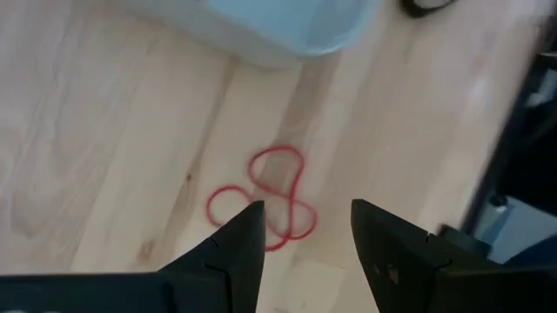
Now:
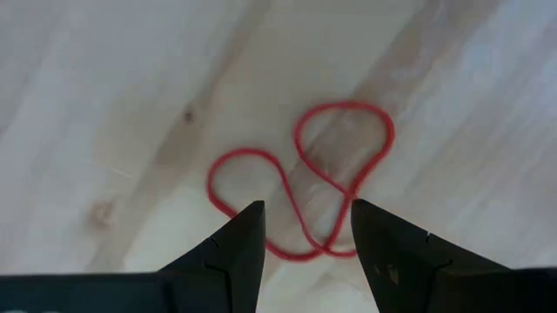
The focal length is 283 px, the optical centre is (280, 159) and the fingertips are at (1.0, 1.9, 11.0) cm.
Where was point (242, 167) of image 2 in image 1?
[224, 199]
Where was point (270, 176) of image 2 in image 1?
[241, 200]
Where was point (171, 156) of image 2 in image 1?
[183, 203]
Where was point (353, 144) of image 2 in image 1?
[283, 170]
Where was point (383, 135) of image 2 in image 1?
[298, 160]
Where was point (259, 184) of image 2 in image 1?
[236, 206]
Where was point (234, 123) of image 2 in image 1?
[214, 175]
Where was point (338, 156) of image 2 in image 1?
[277, 178]
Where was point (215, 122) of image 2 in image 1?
[204, 176]
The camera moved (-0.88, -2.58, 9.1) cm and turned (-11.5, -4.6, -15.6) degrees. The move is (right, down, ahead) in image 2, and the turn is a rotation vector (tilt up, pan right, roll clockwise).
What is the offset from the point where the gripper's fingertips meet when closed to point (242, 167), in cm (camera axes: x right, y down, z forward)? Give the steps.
Match in image 1: (224, 199)
Lens distortion: small
Corrected for the turn = (224, 199) rotated by (11.5, 4.6, 15.6) degrees = (246, 129)
Disparity in y = 129 - 167 = -38 px
Pixels from centre = 129 - 159 = -30 px
Depth = (focal length * move down - pixels from centre * move ahead) / disparity = (283 * (-2.58) - (-30) * 9.1) / (-38) = (-730.14 - (-273)) / (-38) = -457.14 / (-38) = 12.0 cm
Right of the camera = (x - centre x) * depth / focal length = (242 - 280) * 12.0 / 283 = -1.6 cm
Down from the camera = (y - centre y) * depth / focal length = (167 - 159) * 12.0 / 283 = 0.3 cm
Offset = (right, down, depth) - fingertips = (-1.6, 0.3, 12.0) - (1.0, 1.9, 11.0) = (-2.6, -1.6, 1.0) cm
Between the fingers? no
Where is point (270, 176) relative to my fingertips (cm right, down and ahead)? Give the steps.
Match in image 1: (241, 200)
Lens distortion: small
Corrected for the turn = (241, 200) rotated by (11.5, 4.6, 15.6) degrees = (262, 135)
Disparity in y = 135 - 176 = -41 px
Pixels from centre = 135 - 159 = -24 px
Depth = (focal length * move down - pixels from centre * move ahead) / disparity = (283 * (-2.58) - (-24) * 9.1) / (-41) = (-730.14 - (-218.4)) / (-41) = -511.74 / (-41) = 12.5 cm
Right of the camera = (x - centre x) * depth / focal length = (270 - 280) * 12.5 / 283 = -0.4 cm
Down from the camera = (y - centre y) * depth / focal length = (176 - 159) * 12.5 / 283 = 0.8 cm
Offset = (right, down, depth) - fingertips = (-0.4, 0.8, 12.5) - (1.0, 1.9, 11.0) = (-1.4, -1.1, 1.5) cm
Between the fingers? no
